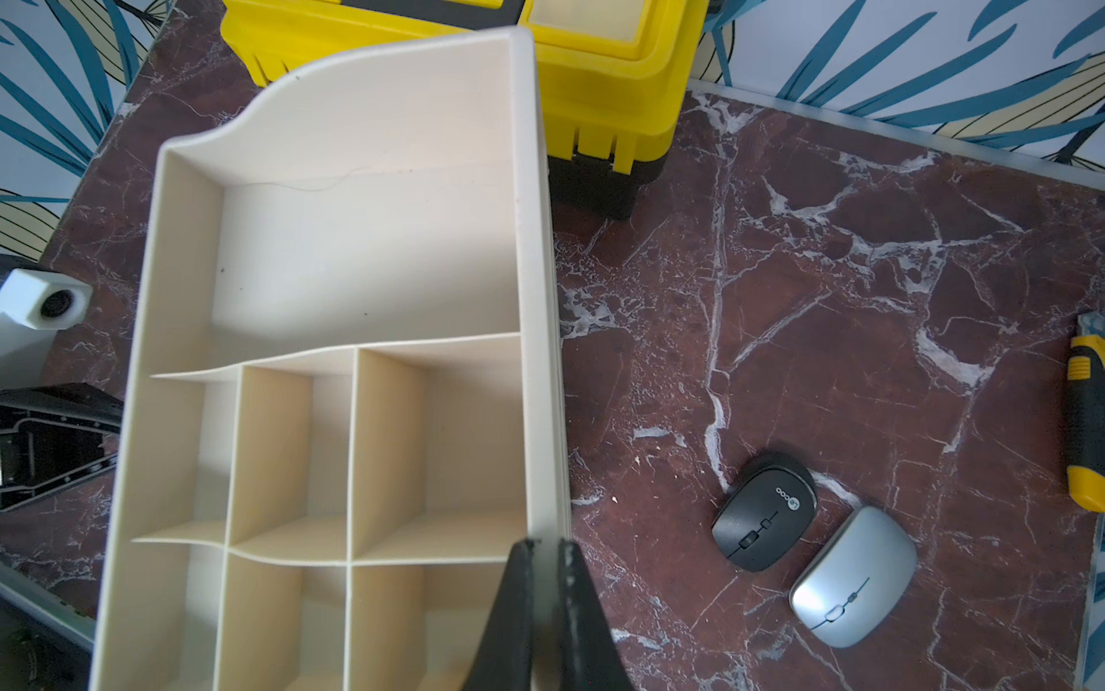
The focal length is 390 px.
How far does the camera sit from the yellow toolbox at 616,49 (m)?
Somewhere near 0.239 meters.
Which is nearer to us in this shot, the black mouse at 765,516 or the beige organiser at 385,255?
I'd say the beige organiser.
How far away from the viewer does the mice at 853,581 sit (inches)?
Its depth is about 12.4 inches.
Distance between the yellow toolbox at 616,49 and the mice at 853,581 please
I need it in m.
Best guess: 0.414 meters.
